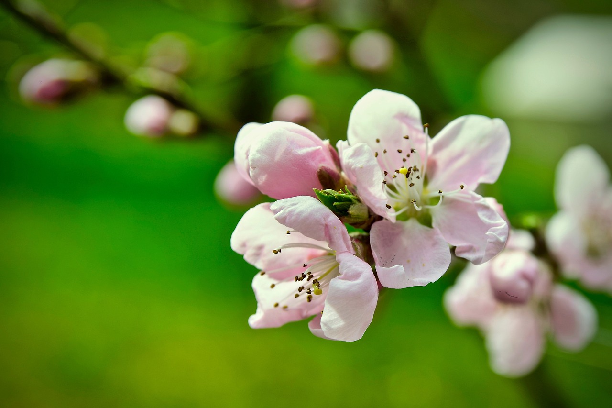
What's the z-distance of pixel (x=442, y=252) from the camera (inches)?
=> 4.5 in
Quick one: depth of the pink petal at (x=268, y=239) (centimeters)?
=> 12.3 cm
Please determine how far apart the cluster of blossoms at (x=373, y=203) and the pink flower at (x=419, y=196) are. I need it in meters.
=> 0.021 m
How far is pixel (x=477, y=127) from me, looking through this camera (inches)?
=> 5.0 in
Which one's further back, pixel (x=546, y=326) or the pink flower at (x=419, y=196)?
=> Pixel (x=546, y=326)
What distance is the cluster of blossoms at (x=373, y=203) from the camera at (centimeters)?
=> 11.3 cm
